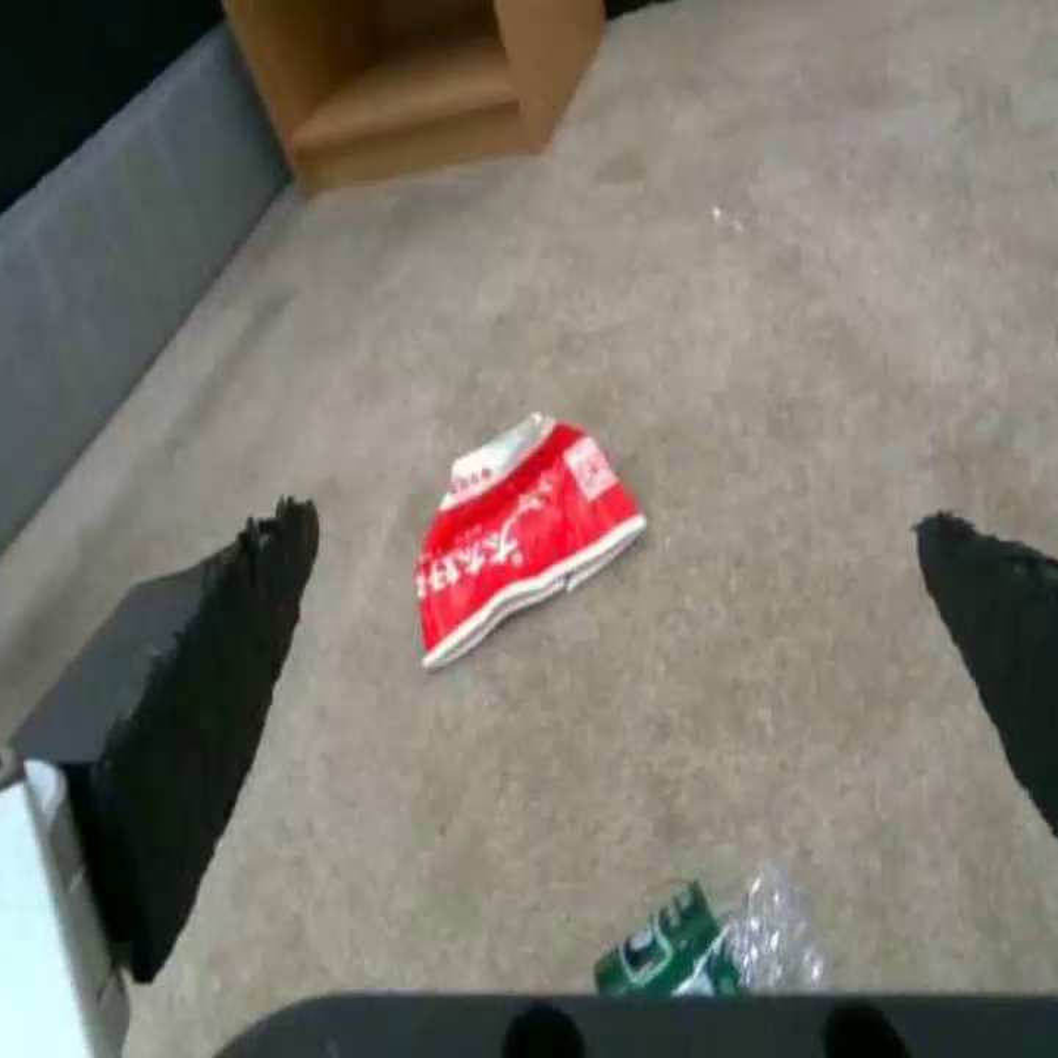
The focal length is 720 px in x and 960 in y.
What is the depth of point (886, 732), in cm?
37.7
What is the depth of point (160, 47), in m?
0.966
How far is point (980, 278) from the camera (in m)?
0.537
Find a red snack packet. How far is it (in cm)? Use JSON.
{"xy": [535, 516], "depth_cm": 51.3}
